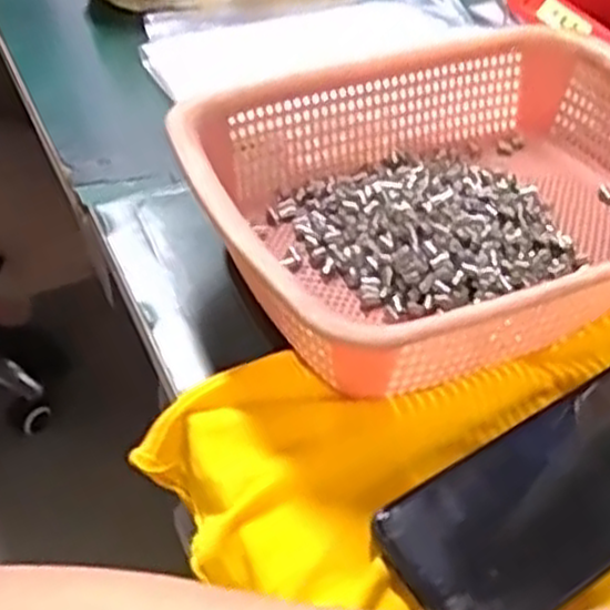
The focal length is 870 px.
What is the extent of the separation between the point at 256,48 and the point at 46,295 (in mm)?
730

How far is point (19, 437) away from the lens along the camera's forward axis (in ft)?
4.51

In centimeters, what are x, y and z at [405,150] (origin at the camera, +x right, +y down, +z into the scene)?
(6.6, -10.0, 56.9)

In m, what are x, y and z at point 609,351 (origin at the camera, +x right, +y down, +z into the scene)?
(0.157, 0.023, 0.434)

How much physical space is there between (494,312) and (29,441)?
1.14m

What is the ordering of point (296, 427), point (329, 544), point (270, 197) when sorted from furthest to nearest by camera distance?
point (270, 197)
point (296, 427)
point (329, 544)

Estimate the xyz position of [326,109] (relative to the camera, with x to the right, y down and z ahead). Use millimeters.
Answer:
(13, -116, 528)

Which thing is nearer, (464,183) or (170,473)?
(170,473)

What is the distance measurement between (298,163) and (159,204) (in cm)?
8.9

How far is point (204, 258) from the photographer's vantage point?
1.670ft

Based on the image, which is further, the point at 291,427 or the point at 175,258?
the point at 175,258

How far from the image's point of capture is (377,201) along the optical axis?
0.50 meters

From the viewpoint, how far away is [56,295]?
1318 mm

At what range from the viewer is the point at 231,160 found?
1.660ft

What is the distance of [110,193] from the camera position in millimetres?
554

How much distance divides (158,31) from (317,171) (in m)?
0.23

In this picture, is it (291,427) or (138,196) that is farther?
(138,196)

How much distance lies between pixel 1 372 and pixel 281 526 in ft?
3.58

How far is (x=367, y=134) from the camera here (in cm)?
55.1

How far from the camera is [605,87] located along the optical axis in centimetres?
54.7

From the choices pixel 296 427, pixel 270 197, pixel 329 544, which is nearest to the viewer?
pixel 329 544

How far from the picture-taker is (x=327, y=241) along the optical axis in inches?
19.26

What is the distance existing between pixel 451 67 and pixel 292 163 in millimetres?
119
